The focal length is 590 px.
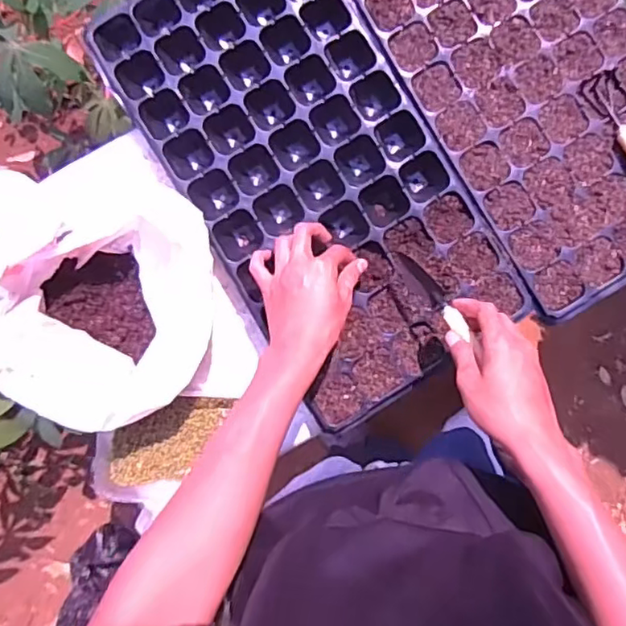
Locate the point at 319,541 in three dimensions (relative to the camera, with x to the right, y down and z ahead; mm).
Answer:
(6, 144, 407)

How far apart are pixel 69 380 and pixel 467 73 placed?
531mm

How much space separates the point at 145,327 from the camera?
2.222 ft

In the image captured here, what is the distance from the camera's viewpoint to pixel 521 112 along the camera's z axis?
2.050 ft

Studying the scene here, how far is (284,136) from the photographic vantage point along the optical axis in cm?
65.3

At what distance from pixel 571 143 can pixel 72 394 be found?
0.588 metres

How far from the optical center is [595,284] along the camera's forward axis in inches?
25.33

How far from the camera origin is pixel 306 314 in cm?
54.2

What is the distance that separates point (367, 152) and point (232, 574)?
0.444 m

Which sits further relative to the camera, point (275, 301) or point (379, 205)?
point (379, 205)

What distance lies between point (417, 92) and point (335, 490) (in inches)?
16.43

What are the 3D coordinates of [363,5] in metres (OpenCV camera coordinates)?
(0.056, -0.347, 0.621)

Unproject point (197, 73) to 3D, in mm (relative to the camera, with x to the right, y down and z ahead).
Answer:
(-130, -270, 640)

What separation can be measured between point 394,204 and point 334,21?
0.220 metres

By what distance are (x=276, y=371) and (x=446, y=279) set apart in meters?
0.229

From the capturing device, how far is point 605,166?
62.5 centimetres

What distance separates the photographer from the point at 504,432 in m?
0.473

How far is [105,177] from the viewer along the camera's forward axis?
704 millimetres

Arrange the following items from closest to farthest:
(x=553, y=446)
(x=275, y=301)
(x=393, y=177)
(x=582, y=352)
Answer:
(x=553, y=446), (x=275, y=301), (x=393, y=177), (x=582, y=352)

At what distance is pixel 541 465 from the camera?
45.1 cm

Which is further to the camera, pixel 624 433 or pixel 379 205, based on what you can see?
pixel 624 433

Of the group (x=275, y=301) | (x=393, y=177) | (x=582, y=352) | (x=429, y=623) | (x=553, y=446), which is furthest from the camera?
(x=582, y=352)

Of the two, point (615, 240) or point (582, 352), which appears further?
point (582, 352)
